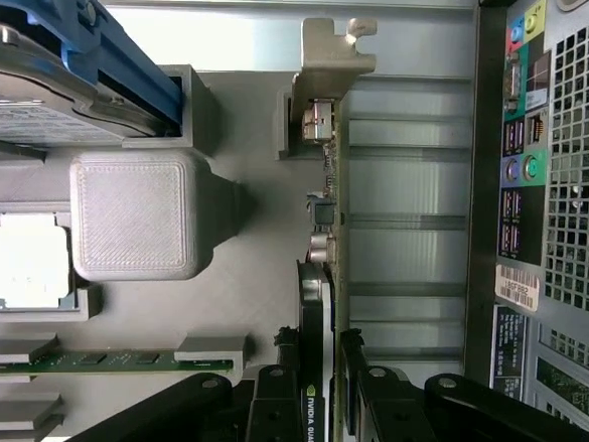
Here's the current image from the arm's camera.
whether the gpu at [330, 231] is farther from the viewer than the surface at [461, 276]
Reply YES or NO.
NO
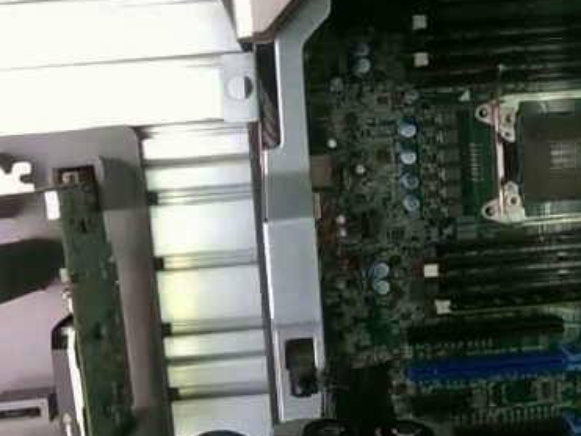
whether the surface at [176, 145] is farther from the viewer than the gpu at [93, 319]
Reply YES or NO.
YES
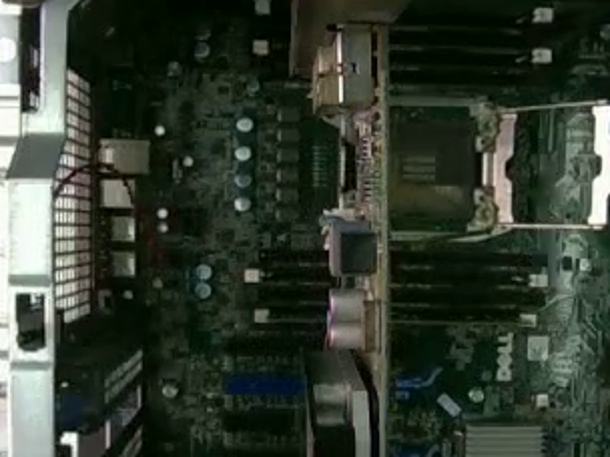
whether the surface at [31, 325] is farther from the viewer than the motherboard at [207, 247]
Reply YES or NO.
NO
